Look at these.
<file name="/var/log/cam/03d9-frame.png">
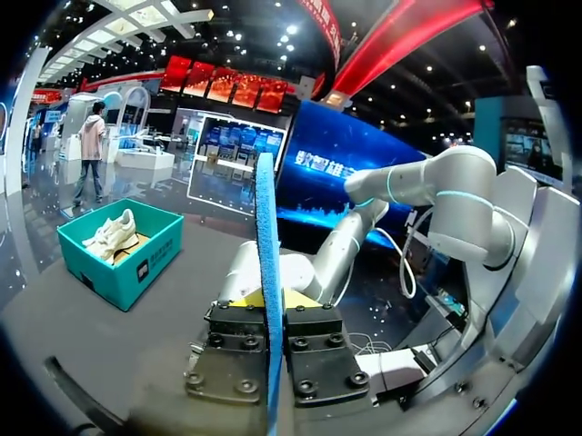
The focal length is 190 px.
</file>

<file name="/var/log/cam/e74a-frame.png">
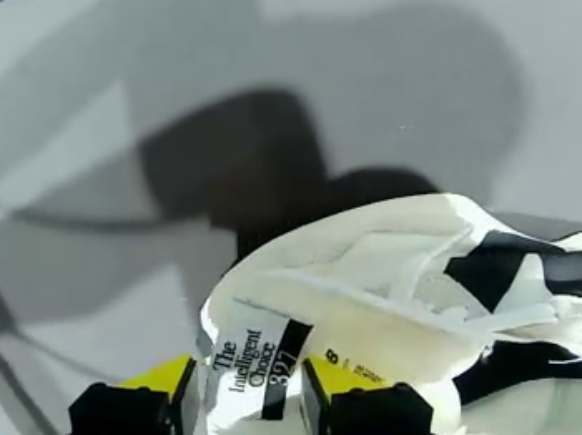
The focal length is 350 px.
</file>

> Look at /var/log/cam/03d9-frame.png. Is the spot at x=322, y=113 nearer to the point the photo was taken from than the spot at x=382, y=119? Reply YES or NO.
YES.
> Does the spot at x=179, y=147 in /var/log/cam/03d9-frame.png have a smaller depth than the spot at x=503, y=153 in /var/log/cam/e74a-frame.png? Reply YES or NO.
NO.
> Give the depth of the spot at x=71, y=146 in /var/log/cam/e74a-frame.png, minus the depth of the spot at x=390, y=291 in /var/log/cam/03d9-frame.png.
-1.97 m.
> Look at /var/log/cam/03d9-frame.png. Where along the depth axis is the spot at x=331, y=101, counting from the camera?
About 5.51 m.
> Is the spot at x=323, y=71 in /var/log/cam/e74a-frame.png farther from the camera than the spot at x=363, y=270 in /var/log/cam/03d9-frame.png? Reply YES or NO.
NO.
